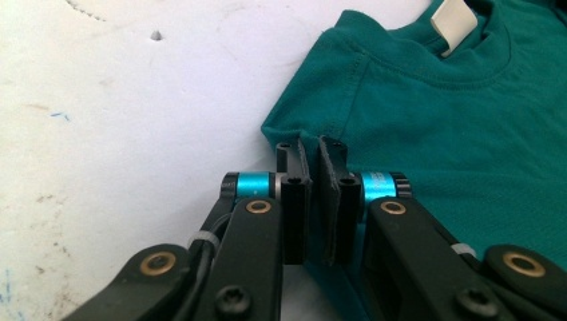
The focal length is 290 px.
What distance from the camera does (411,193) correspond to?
8.4cm

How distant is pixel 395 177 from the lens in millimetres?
86

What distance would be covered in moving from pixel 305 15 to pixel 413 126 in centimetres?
9.9

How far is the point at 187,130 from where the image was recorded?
11.8cm

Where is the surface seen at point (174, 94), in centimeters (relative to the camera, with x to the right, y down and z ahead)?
(-4.8, -2.9, 12.6)

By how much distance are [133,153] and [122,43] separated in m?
0.063

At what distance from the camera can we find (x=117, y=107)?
11.8 centimetres

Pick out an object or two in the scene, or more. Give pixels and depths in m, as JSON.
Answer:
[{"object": "cream neck label", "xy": [452, 22], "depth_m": 0.150}]

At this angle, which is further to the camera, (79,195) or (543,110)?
(543,110)

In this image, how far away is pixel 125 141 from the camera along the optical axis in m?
0.111

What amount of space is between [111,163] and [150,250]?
5.9cm

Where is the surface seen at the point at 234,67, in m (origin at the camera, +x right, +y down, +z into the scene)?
(-0.024, -0.045, 0.140)

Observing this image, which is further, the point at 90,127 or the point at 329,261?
the point at 90,127

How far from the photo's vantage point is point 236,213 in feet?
0.234

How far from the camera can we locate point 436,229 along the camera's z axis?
2.64 inches

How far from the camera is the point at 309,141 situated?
0.100 metres

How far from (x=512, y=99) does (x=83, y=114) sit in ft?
0.629

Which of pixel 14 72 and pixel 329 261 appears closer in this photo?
pixel 329 261
